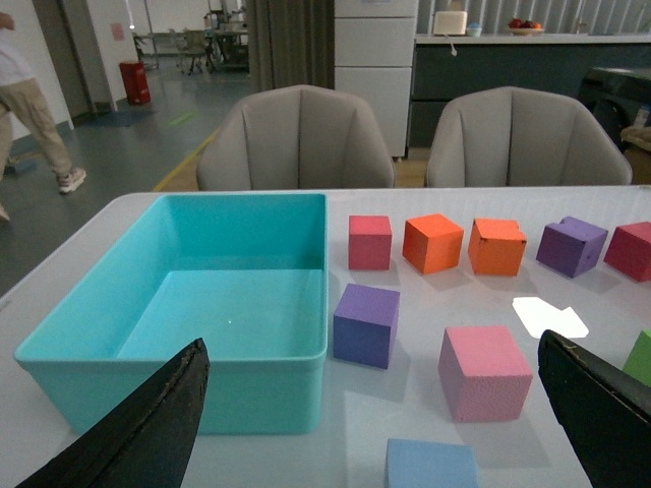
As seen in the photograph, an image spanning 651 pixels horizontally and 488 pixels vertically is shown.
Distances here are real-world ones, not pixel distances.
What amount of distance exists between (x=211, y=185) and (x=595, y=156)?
894 millimetres

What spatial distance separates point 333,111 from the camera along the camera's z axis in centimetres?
95.9

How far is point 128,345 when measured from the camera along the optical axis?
1.488ft

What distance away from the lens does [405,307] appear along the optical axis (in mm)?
510

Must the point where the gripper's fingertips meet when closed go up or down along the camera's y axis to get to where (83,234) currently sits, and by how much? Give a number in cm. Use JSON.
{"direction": "up", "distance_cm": 4.8}

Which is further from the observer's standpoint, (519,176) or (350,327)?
(519,176)

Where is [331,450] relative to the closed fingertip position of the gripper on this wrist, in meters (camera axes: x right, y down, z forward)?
(-0.004, 0.150, 0.242)

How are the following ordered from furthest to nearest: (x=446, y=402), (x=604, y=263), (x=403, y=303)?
(x=604, y=263), (x=403, y=303), (x=446, y=402)

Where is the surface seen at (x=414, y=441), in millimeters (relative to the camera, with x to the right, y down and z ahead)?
(62, 133, 280)

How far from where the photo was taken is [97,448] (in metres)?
0.065

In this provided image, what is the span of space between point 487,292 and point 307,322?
0.243m

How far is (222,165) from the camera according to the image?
996 mm

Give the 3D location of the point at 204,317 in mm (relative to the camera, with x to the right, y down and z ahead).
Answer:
(-147, 83, 497)

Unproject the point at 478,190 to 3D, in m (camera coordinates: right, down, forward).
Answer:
(0.319, -0.123, 0.841)

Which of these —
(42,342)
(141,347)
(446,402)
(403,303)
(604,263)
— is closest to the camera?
(42,342)

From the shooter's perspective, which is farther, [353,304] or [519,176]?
[519,176]

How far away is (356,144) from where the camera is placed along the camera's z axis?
0.931m

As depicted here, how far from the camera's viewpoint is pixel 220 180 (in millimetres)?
995

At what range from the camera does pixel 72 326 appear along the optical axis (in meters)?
0.367

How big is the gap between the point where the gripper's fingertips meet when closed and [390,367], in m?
0.342

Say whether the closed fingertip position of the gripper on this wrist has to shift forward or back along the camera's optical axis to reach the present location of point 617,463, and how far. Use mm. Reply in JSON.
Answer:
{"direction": "back", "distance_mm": 25}

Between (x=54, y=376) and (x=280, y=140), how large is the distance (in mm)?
791

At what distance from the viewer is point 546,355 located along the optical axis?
0.316ft

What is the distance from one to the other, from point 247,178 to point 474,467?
890mm

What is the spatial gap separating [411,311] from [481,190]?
17.63 inches

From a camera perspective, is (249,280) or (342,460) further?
(249,280)

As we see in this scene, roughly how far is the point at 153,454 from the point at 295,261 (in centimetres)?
52.7
